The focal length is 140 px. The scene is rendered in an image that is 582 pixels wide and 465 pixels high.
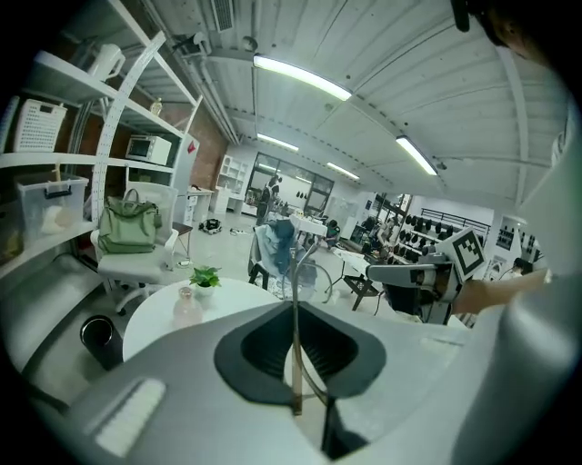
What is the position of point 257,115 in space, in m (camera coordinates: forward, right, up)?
(2.723, -0.861, 2.911)

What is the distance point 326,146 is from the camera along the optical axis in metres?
3.38

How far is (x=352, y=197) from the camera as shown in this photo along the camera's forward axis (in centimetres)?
471.6

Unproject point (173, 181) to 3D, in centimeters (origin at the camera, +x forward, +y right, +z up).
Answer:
(125.6, -140.2, 61.6)

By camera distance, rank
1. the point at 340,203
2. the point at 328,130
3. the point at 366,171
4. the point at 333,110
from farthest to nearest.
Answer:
the point at 340,203, the point at 366,171, the point at 328,130, the point at 333,110

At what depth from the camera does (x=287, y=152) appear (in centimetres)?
427.8

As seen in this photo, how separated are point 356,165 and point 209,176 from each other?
177.69 inches

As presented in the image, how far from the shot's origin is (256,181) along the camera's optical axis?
14.681 ft

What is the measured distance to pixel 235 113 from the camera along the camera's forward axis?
2653 millimetres

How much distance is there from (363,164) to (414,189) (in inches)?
72.39

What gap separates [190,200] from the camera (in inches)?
78.96

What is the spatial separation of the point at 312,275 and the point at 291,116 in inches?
127.91

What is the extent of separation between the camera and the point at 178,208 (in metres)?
1.67

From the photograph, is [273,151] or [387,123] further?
[273,151]

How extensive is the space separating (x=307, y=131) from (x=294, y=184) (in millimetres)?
1840

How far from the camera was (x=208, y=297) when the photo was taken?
0.38 metres

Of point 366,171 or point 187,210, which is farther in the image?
point 366,171
